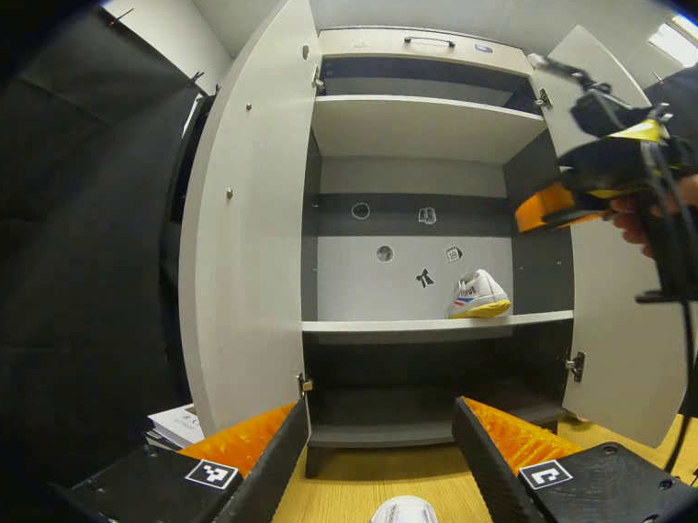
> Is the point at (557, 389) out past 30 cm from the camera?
yes
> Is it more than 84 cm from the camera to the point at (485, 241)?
no
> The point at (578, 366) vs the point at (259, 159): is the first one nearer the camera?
no
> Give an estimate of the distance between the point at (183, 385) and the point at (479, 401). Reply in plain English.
In the real scene, the point at (183, 385) and the point at (479, 401) are separated by 98.5 cm, point to point.
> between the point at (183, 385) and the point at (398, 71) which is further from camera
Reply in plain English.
Comparing the point at (398, 71) and the point at (183, 385), the more distant object is the point at (183, 385).
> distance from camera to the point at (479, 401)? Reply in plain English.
Along the camera's viewing axis, the point at (479, 401) is 45.7 cm out.
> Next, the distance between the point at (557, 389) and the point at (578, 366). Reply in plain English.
distance from the point at (557, 389) to the point at (578, 366) is roughly 9.1 cm
